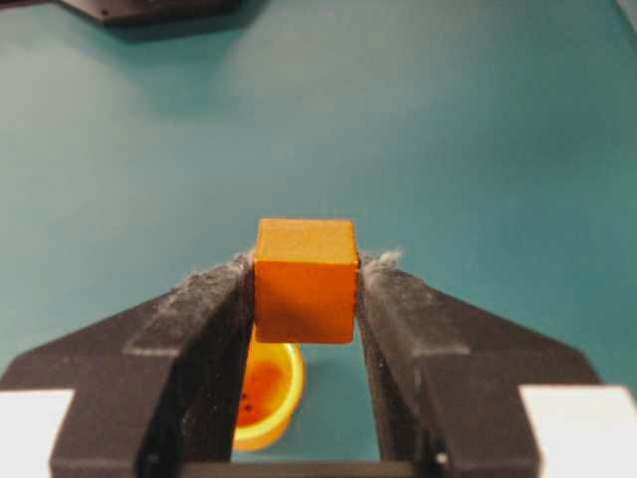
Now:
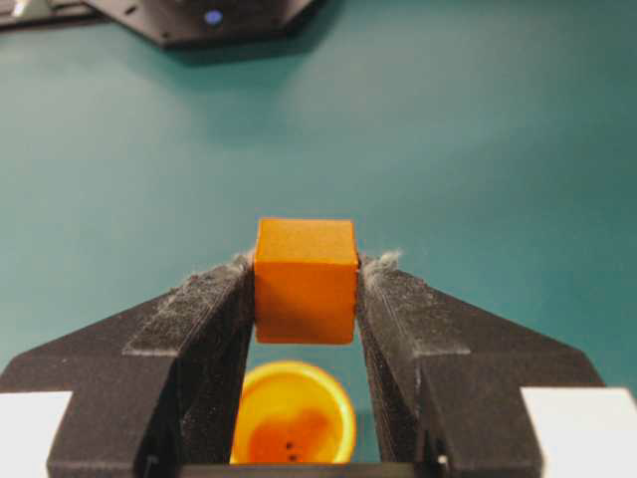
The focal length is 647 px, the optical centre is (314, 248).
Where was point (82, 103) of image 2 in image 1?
[23, 82]
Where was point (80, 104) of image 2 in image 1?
[21, 83]
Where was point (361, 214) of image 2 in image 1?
[304, 180]
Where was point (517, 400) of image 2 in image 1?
on the gripper
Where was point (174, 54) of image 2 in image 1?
[113, 31]
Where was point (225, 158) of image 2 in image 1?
[170, 132]
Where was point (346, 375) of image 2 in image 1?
hidden
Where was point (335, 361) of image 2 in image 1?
hidden
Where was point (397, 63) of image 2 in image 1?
[332, 36]
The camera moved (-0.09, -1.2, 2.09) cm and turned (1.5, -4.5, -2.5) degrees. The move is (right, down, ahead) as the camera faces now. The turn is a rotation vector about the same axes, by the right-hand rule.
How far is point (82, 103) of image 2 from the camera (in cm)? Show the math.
Match in image 1: (23, 82)
Lens distortion: small
Without the rotation = (23, 82) rotated by (-1.5, 4.5, 2.5) degrees = (91, 94)
Shift in x = 91 - 82 = 9 px, too small to triangulate
Depth ≈ 45.8 cm
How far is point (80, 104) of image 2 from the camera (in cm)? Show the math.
Match in image 1: (21, 83)
Lens distortion: small
Without the rotation = (21, 83) rotated by (-1.5, 4.5, 2.5) degrees = (89, 95)
Shift in x = 89 - 80 = 9 px, too small to triangulate
Depth ≈ 45.8 cm
